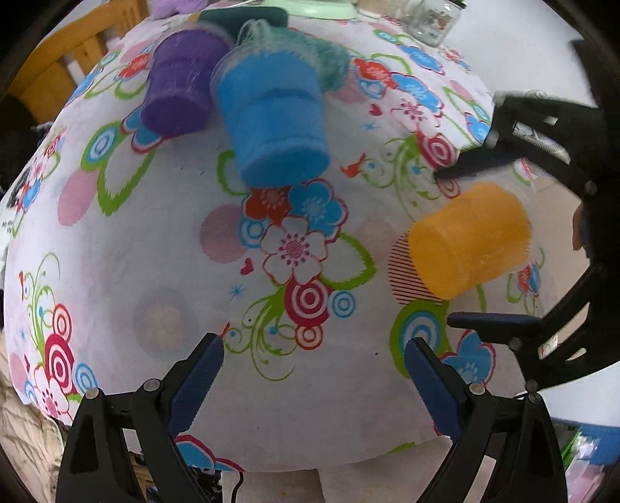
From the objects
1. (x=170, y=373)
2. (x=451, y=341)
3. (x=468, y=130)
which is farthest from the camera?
(x=468, y=130)

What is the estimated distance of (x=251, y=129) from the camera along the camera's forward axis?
10.1 centimetres

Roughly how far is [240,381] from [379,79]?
0.309 metres

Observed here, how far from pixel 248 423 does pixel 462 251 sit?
0.527 ft

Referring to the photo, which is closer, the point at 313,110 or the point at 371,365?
the point at 313,110

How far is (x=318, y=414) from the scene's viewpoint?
0.130 metres

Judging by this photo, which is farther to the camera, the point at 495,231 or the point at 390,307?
the point at 390,307

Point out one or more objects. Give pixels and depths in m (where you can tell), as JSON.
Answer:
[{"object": "blue cup", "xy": [271, 120], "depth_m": 0.098}, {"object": "purple cup", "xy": [179, 85], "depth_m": 0.100}, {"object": "glass jar", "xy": [432, 19]}, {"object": "flowered tablecloth", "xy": [128, 271], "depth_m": 0.122}, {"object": "teal cup", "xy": [325, 58]}, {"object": "wooden chair", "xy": [57, 44]}]

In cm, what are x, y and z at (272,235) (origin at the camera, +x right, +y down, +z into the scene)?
(-2.4, -2.1, 14.4)

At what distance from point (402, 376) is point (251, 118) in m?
0.181

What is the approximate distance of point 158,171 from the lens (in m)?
0.136

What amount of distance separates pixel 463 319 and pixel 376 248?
73mm

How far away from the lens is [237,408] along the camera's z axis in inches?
4.79

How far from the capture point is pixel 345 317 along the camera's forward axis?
0.143 m

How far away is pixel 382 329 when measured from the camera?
0.146m

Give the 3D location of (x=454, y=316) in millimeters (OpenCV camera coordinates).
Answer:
(85, 28, 123)

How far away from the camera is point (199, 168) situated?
0.467ft

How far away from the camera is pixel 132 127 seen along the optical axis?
0.448 feet
